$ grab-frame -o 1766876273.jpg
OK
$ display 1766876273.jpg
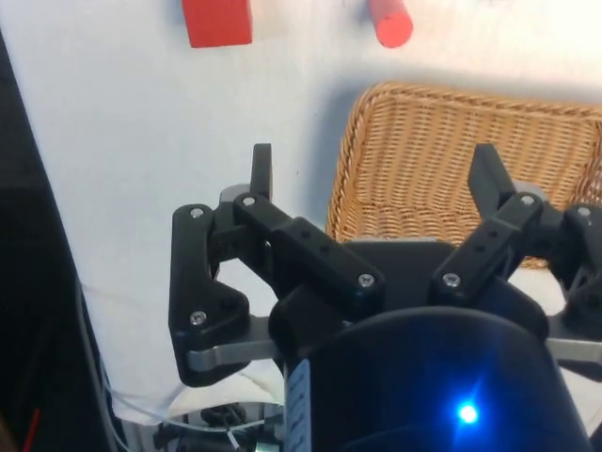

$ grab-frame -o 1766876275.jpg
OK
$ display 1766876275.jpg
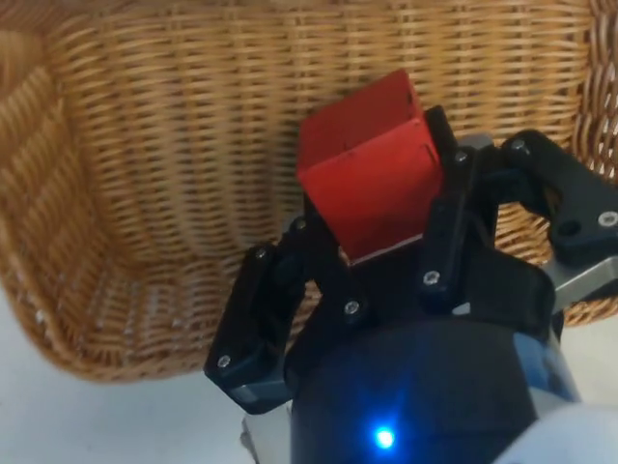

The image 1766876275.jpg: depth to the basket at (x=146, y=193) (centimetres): 29
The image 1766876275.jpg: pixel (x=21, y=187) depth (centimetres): 24
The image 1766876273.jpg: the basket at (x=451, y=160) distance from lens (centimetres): 58
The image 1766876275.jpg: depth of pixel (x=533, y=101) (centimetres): 28
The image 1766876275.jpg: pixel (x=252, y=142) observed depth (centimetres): 28
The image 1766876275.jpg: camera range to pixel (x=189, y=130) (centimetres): 27
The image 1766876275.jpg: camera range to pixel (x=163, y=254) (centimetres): 31
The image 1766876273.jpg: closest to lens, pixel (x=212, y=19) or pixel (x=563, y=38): pixel (x=212, y=19)
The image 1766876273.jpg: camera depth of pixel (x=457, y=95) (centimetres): 48
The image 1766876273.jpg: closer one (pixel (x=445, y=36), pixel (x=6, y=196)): pixel (x=445, y=36)
